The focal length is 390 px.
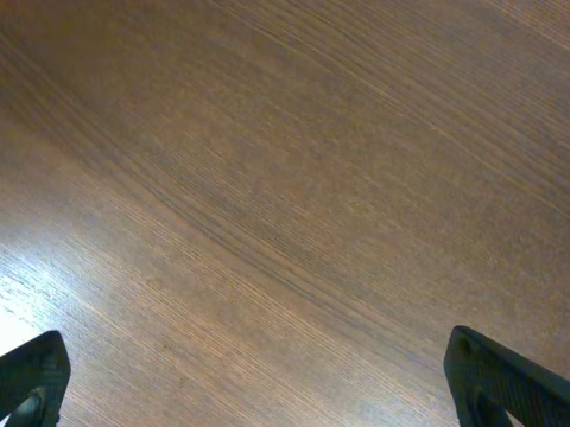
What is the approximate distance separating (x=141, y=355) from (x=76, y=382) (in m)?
0.07

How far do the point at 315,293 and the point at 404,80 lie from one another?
0.18m

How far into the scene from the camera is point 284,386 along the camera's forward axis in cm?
31.0

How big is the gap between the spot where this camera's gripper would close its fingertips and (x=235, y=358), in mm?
235

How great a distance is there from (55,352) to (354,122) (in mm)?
268

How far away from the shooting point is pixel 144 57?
316 mm

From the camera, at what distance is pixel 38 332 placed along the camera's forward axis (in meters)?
0.32

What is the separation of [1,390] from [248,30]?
307 mm

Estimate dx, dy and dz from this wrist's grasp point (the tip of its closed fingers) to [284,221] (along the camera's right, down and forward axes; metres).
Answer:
(0.006, -0.028, 0.215)

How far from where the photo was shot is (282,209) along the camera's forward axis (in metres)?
0.31

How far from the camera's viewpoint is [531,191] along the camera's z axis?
303 mm

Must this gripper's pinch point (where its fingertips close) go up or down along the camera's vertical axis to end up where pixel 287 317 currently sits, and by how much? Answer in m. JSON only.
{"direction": "down", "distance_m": 0.049}

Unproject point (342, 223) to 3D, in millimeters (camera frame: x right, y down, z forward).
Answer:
(45, 8, 308)

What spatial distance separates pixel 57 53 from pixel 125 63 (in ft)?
0.21

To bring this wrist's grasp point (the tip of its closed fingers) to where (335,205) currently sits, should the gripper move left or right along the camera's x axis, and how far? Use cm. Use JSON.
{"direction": "right", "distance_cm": 4.7}

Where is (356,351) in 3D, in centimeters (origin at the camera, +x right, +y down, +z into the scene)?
(5.6, 10.9, 30.7)

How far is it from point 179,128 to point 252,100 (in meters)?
0.06

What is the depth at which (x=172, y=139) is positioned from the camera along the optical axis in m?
0.32

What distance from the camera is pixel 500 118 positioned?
0.30 metres

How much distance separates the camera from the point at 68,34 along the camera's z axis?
31.9 cm

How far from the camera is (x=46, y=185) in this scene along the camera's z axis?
31.9cm

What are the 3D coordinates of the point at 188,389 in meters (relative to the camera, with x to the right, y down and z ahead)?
(-0.080, 0.146, 0.313)
